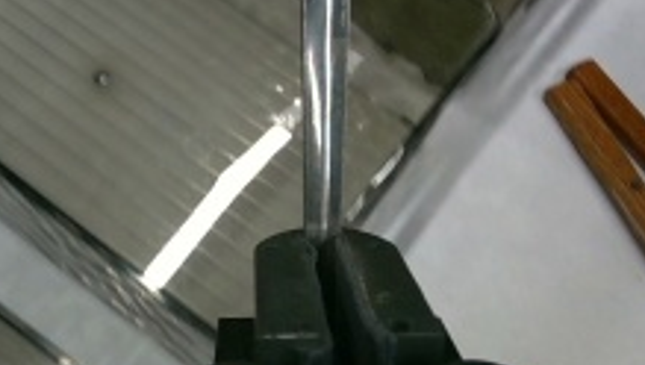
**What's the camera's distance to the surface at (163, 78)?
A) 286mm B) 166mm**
A

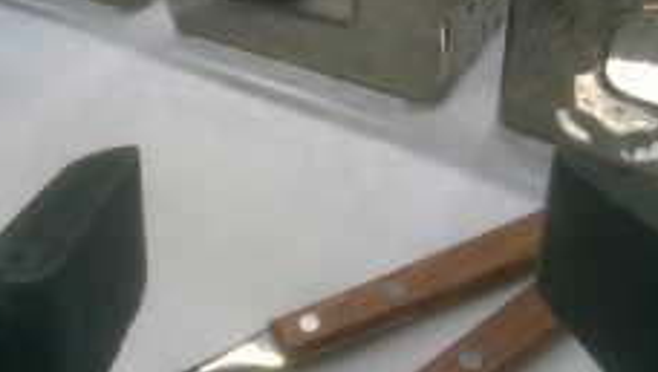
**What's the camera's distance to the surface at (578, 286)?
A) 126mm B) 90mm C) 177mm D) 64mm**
B

